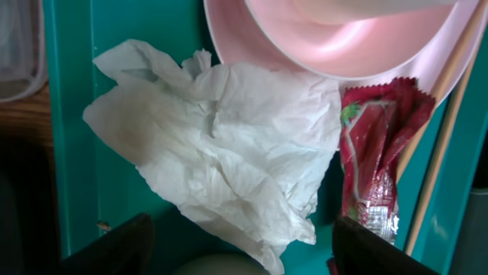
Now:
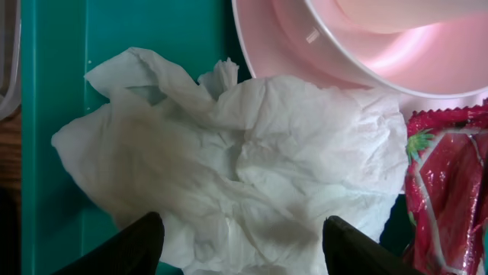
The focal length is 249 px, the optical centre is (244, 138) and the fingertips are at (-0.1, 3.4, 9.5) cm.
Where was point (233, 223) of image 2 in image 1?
[214, 169]
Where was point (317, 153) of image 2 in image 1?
[271, 119]
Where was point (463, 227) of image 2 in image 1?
[371, 172]
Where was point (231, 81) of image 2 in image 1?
[205, 65]
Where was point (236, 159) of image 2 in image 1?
[212, 123]
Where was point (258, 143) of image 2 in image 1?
[225, 110]
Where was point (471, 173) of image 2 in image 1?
[380, 133]
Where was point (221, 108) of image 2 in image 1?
[198, 85]
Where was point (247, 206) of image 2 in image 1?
[223, 158]
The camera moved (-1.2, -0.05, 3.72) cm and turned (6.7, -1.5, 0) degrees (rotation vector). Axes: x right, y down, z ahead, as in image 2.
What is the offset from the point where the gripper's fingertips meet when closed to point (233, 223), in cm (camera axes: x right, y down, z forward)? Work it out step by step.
In image 1: (214, 169)
Lens distortion: small
Without the rotation = (214, 169) rotated by (-6.7, 1.5, 0) degrees = (220, 199)
Shift in y = 199 - 223 = -24 px
Pixels from centre = 199 - 138 = 61 px
Depth = (focal length × move down - pixels from centre × move ahead) / shift = (249 × (-0.05) - 61 × 3.72) / (-24) = (-12.45 - 226.92) / (-24) = -239.37 / (-24) = 10.0 cm
Right of the camera = (x - centre x) × depth / focal length = (233 - 244) × 10.0 / 249 = -0.4 cm
Down from the camera = (y - centre y) × depth / focal length = (223 - 138) × 10.0 / 249 = 3.4 cm
Offset = (right, down, depth) - fingertips = (-0.4, 3.4, 10.0) - (-0.1, 3.4, 9.5) = (-0.3, 0.0, 0.5) cm
If I closed now, would that point be between the fingertips? yes
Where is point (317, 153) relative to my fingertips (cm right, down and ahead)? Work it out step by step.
In image 1: (271, 119)
Lens distortion: small
Without the rotation = (271, 119) rotated by (-6.7, 1.5, 0) degrees = (278, 148)
Shift in x = 278 - 317 = -39 px
Pixels from centre = 278 - 244 = 34 px
Depth = (focal length × move right - pixels from centre × move ahead) / shift = (249 × (-1.2) - 34 × 3.72) / (-39) = (-298.8 - 126.48) / (-39) = -425.28 / (-39) = 10.9 cm
Right of the camera = (x - centre x) × depth / focal length = (317 - 244) × 10.9 / 249 = 3.2 cm
Down from the camera = (y - centre y) × depth / focal length = (153 - 138) × 10.9 / 249 = 0.7 cm
Offset = (right, down, depth) - fingertips = (3.2, 0.7, 10.9) - (-0.1, 3.4, 9.5) = (3.3, -2.7, 1.4) cm
If I closed now, would that point be between the fingertips? no
